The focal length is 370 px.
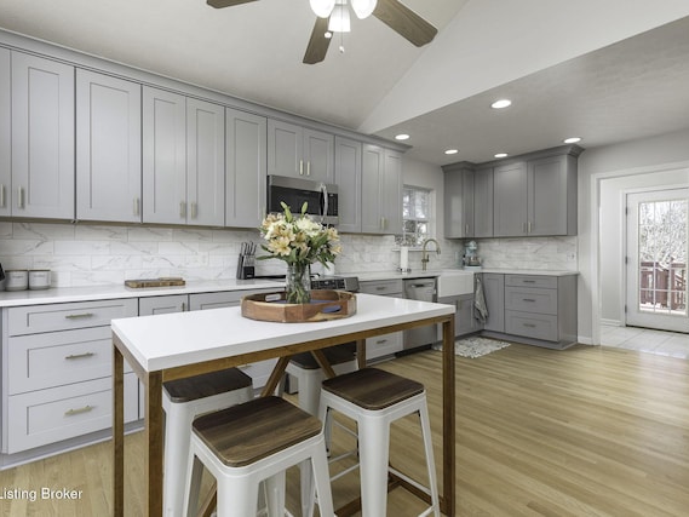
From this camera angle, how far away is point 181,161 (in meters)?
2.77

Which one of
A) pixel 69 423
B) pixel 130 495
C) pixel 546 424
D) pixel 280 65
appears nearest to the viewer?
pixel 130 495

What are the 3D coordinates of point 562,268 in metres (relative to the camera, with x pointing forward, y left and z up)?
(4.83, -2.81, -0.12)

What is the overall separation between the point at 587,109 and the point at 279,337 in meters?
3.60

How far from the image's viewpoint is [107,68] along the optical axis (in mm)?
2433

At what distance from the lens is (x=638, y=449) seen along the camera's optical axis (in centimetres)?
221

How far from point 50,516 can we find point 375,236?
12.4ft

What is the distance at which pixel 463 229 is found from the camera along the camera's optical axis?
5.43m

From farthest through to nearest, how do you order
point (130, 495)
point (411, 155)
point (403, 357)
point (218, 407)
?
point (411, 155) → point (403, 357) → point (130, 495) → point (218, 407)

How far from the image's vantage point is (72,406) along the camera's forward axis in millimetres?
2119

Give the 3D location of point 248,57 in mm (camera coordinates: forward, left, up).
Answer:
(2883, 759, 1590)

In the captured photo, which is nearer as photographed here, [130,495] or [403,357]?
[130,495]

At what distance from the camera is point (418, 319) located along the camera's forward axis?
154cm

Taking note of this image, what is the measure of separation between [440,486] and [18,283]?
9.14 ft

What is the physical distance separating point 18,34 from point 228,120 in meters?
1.33

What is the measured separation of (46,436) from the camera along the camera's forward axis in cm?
203

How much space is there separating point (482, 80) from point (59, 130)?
120 inches

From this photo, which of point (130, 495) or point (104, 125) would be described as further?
point (104, 125)

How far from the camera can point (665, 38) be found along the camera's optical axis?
224 cm

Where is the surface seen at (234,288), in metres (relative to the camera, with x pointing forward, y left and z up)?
(2.73, 0.83, -0.23)

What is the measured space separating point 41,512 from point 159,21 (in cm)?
287

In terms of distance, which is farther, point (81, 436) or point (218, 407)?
point (81, 436)

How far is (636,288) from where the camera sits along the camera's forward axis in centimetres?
560
